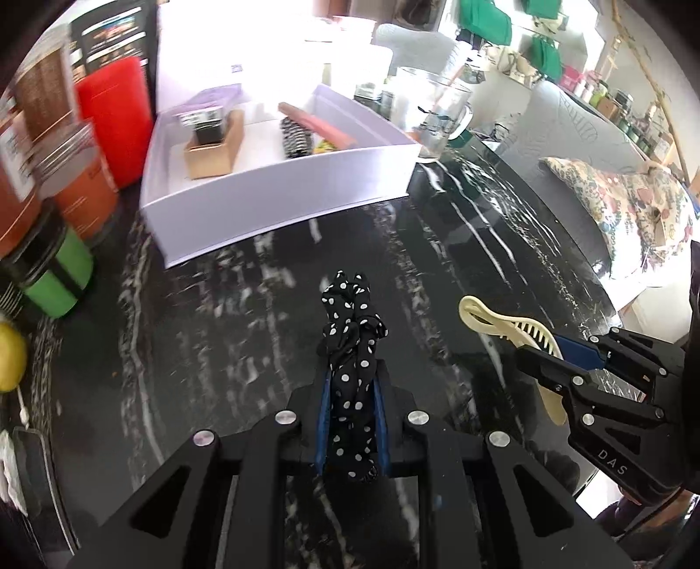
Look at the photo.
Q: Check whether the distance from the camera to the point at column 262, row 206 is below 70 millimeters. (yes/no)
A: no
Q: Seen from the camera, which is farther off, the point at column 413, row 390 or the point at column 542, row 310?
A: point at column 542, row 310
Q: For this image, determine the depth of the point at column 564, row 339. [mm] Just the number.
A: 135
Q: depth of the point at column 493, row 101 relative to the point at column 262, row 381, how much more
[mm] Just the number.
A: 1452
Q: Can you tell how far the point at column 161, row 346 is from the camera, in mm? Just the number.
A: 139
